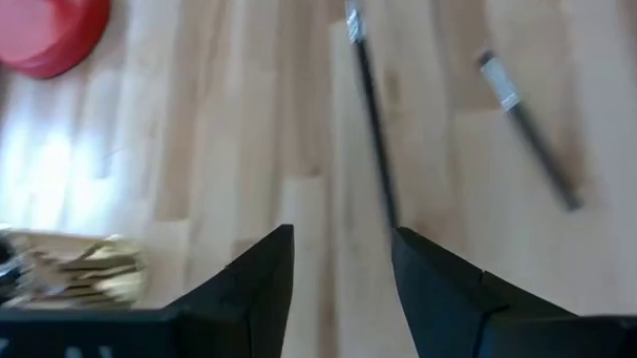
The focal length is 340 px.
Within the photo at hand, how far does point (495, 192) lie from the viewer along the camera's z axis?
24.3 centimetres

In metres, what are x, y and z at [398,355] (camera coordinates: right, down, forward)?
(0.055, 0.122, 0.231)

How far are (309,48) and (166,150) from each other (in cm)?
16.4

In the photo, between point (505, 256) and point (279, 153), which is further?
point (279, 153)

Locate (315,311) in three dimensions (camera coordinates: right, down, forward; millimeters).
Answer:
(-2, 99, 252)

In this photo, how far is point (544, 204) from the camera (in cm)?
23.3

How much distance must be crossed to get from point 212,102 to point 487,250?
0.26m

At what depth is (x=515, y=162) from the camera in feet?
0.80

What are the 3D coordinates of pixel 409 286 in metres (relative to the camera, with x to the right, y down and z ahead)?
(0.025, 0.029, 0.092)

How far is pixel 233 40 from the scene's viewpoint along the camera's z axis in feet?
1.10

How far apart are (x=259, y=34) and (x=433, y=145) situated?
0.20 m

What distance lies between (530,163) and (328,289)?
0.17 metres

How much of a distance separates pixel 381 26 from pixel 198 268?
26.0 centimetres

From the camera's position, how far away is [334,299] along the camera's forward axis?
0.823 feet

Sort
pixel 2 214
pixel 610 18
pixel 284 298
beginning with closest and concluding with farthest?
pixel 284 298 → pixel 610 18 → pixel 2 214

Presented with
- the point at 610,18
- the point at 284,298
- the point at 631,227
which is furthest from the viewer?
the point at 610,18

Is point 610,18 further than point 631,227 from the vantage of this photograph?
Yes

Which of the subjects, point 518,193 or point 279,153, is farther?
point 279,153

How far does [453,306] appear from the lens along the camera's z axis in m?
0.07

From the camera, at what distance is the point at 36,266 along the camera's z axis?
211mm

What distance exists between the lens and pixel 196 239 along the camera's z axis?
0.29m

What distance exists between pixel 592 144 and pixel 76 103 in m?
0.47

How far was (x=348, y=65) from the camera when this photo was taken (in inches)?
11.68
